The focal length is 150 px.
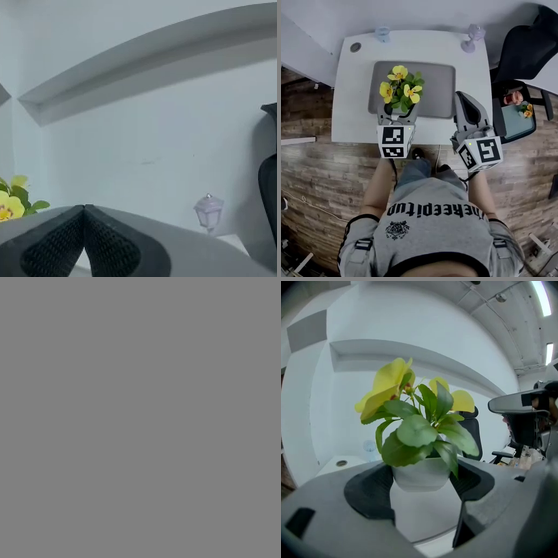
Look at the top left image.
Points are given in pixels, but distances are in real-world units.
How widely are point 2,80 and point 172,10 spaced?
2.786 ft

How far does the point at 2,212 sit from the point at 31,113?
77.9 cm

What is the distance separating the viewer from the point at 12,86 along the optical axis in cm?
58.9

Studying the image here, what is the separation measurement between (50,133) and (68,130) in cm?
13.2

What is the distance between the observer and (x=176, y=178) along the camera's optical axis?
602 millimetres

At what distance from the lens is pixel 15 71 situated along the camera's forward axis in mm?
613

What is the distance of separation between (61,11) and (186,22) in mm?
630

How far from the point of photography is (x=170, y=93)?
617mm

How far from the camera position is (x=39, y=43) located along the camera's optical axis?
0.588 m

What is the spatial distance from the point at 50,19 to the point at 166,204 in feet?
3.529

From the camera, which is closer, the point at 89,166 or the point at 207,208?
the point at 207,208

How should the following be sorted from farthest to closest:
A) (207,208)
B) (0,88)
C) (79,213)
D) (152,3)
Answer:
(0,88) > (152,3) > (207,208) > (79,213)

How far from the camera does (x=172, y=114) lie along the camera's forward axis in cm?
61.4

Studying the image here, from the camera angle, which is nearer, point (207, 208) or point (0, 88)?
point (207, 208)

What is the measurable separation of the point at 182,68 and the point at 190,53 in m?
0.078

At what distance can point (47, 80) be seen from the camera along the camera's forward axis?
1.834 feet

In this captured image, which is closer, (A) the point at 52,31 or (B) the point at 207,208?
(B) the point at 207,208

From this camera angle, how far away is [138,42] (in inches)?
20.26

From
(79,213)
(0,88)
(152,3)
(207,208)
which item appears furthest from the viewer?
(0,88)

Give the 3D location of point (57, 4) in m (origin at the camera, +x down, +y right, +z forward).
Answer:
(-0.773, -0.391, 0.584)

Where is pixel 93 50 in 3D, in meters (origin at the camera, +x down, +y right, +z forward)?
(-0.347, -0.157, 0.516)

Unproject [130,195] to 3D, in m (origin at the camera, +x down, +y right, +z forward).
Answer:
(0.242, -0.023, 0.633)

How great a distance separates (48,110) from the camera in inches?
29.22
